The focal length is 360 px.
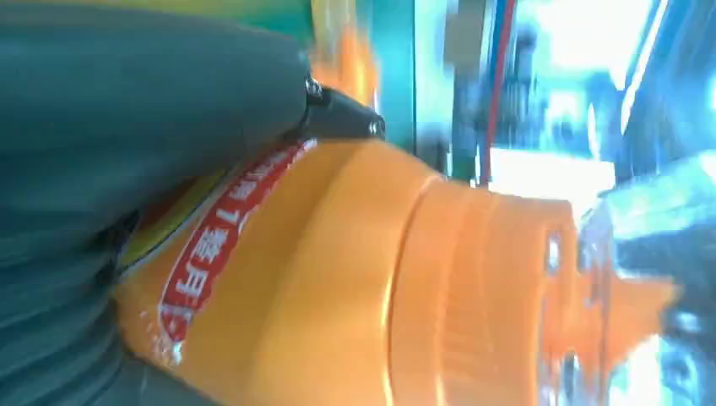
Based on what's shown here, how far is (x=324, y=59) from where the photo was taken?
16.78 inches

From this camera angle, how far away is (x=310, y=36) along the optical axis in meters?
0.44

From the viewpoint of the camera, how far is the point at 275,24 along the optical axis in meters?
0.38
